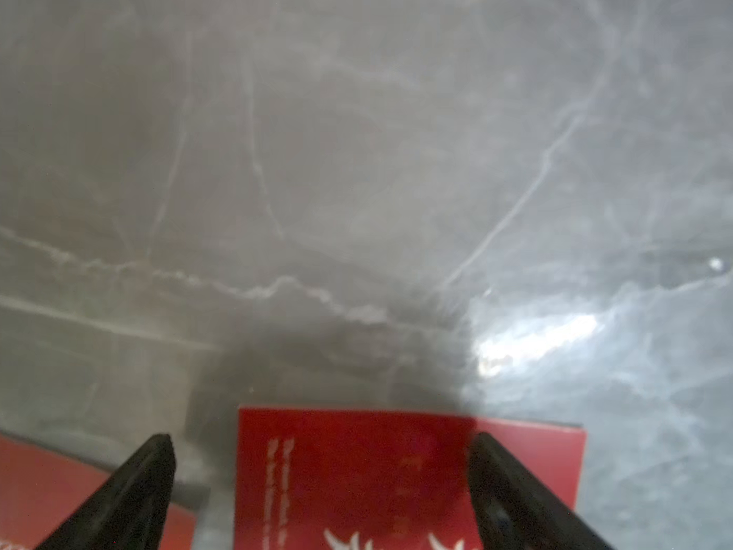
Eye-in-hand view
Query: distance camera the surface at (521, 146)
Result: 9.5 cm
Query: Can you tell how far the surface at (416, 135) is from the camera?
Result: 9.2 cm
Query: Less than 16 cm between the lens and the surface at (322, 132)?
Result: yes
Query: What's the range from the camera to the surface at (376, 120)?
Result: 9.1 cm
Query: Is the surface at (216, 401) less than 20 cm away from where the picture was taken?
Result: yes
Query: The surface at (376, 120) to the surface at (101, 466), how far?
Result: 12.5 cm
